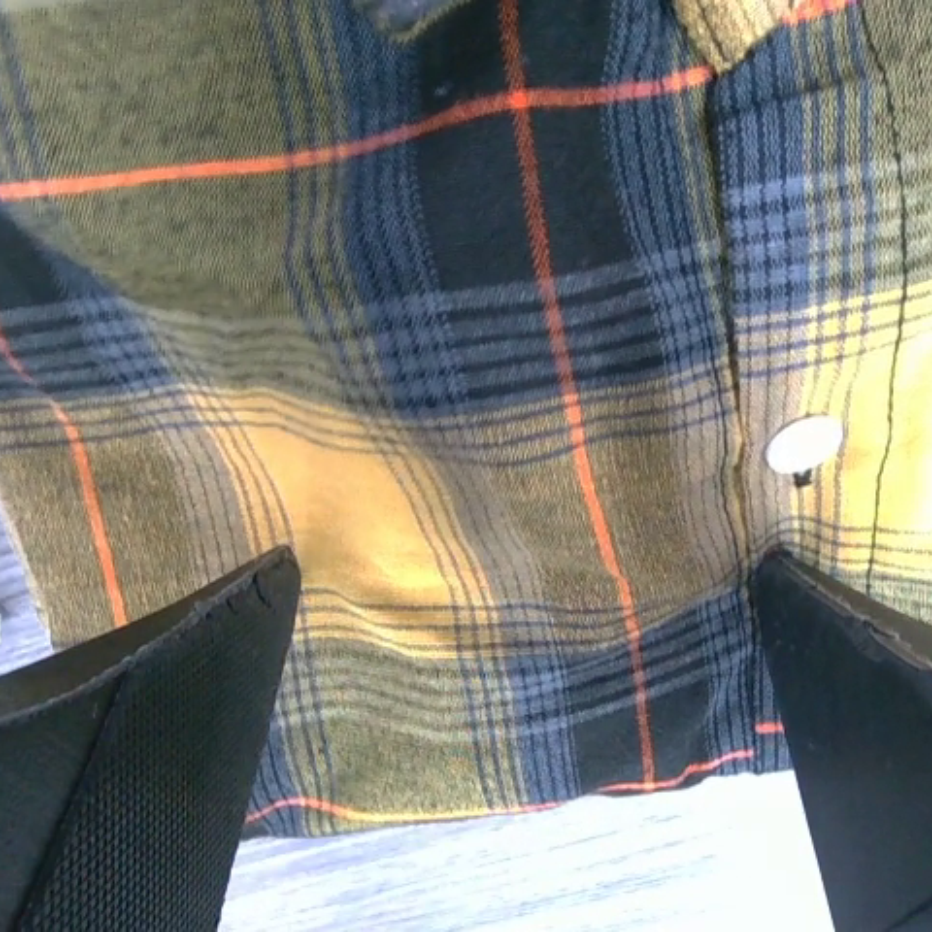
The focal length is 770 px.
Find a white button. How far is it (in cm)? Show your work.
Position in the image: (804, 445)
Edges: (767, 462), (842, 424)
Size in pixels = √((842 - 767)² + (462 - 424)²) = 84 px
True size ≈ 1.5 cm
Depth = focal length · true size / size in pixels = 770 · 1.5 / 84 = 13.8 cm
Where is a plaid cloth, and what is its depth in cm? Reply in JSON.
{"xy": [511, 350], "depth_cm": 13.5}
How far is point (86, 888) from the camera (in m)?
0.078
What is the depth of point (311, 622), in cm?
16.2
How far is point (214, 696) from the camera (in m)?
0.109
